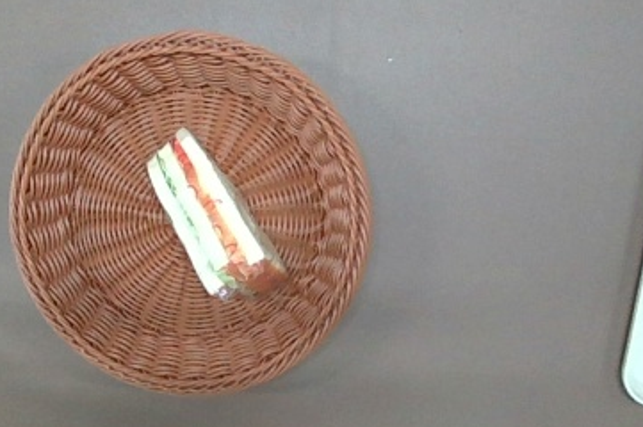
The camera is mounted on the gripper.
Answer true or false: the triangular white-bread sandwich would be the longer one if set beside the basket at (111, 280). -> False
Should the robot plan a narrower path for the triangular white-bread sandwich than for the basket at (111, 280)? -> Yes
